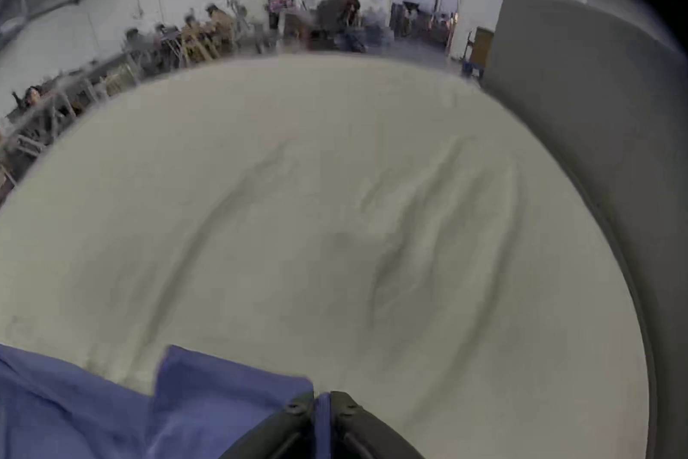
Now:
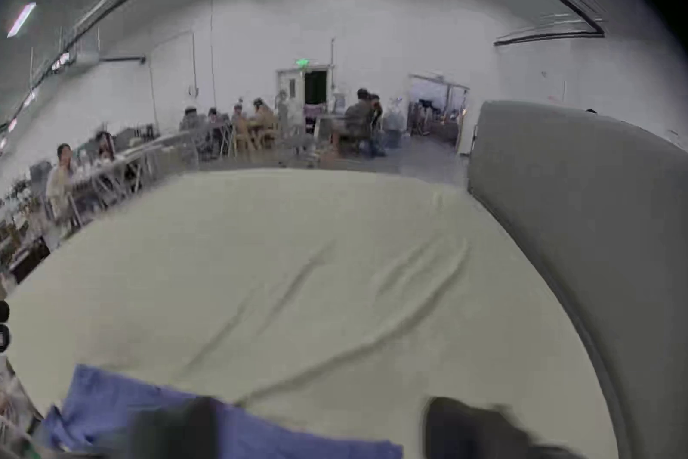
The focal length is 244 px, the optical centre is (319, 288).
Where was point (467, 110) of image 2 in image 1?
[460, 15]
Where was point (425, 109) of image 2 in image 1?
[410, 11]
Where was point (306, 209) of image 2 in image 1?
[239, 105]
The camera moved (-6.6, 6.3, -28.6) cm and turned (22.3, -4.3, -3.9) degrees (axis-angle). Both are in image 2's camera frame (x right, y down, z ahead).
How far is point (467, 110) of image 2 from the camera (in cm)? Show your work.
Match in image 1: (460, 15)
Lens distortion: too large to triangulate
Estimated depth ≈ 477.4 cm
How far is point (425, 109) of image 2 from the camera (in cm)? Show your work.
Match in image 1: (410, 11)
Lens distortion: too large to triangulate
Estimated depth ≈ 512.3 cm
